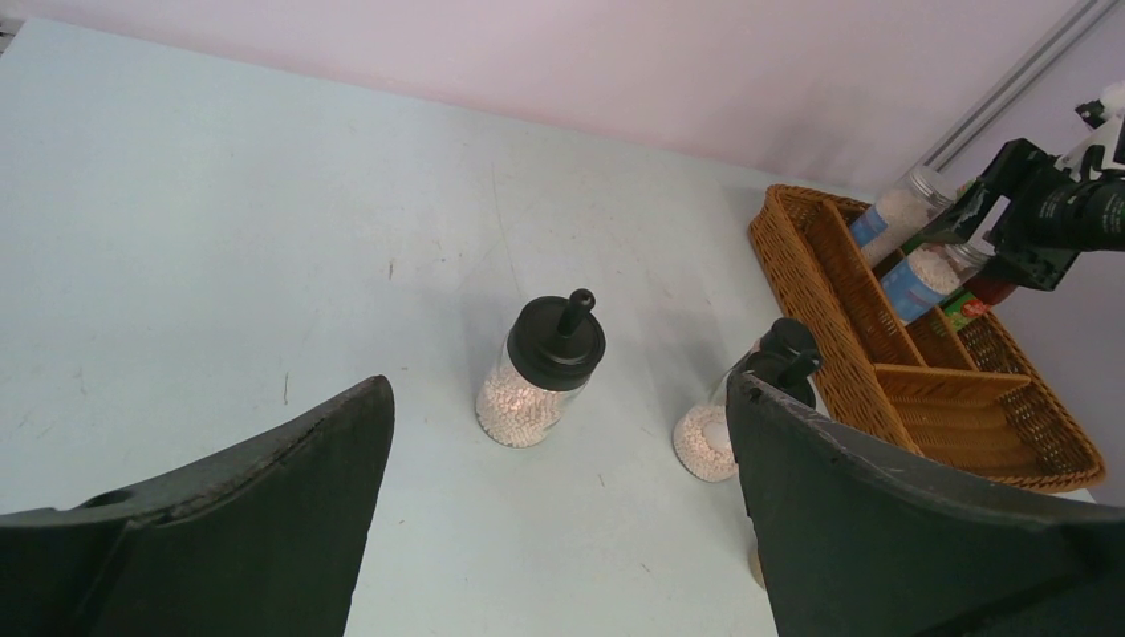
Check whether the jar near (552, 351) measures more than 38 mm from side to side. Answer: Yes
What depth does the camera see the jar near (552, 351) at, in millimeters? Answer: From the lens, the jar near (552, 351) is about 357 mm away.
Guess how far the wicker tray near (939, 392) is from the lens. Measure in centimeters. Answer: Relative to the camera, the wicker tray near (939, 392) sits at a depth of 62.7 cm.
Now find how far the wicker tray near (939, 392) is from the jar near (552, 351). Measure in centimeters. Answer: Going straight from the jar near (552, 351) to the wicker tray near (939, 392) covers 50.6 cm.
